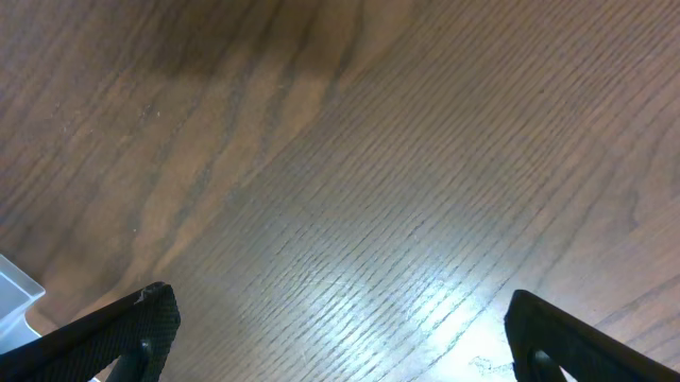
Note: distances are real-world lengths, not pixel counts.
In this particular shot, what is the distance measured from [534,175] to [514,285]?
6.9cm

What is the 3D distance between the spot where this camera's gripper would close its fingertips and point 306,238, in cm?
10.9

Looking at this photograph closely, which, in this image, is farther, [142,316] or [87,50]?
[87,50]

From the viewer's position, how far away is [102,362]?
68mm

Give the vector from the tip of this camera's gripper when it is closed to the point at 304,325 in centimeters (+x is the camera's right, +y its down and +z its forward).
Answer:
(-2.0, 5.0, 11.9)

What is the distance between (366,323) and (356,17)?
176 mm

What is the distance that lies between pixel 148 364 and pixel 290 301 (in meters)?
0.131

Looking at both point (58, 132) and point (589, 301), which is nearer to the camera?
point (58, 132)

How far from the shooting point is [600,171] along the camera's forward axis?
196 mm

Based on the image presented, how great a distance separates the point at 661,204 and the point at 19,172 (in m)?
0.370

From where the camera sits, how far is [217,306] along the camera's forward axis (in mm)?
211

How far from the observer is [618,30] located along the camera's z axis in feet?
0.593

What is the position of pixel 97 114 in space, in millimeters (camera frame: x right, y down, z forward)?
(-132, -42, 187)

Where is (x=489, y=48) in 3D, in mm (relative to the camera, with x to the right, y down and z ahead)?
(81, -75, 182)

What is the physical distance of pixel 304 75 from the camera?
0.184m

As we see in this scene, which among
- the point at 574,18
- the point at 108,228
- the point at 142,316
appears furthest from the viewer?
the point at 108,228

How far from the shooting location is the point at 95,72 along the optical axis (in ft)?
0.601

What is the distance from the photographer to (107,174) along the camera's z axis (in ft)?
0.637

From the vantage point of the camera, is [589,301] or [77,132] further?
[589,301]

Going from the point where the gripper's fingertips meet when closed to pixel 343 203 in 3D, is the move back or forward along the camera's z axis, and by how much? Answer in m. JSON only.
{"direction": "forward", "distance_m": 0.103}

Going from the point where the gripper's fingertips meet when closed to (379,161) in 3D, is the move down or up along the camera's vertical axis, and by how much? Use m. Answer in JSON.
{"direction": "up", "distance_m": 0.050}

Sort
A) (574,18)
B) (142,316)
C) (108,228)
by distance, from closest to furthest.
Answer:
(142,316)
(574,18)
(108,228)

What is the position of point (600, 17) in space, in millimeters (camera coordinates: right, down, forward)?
(139, -91, 179)

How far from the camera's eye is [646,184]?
19.7 centimetres

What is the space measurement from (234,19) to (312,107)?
6.0 centimetres

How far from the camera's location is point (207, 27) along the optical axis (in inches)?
7.05

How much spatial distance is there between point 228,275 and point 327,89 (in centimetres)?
12.3
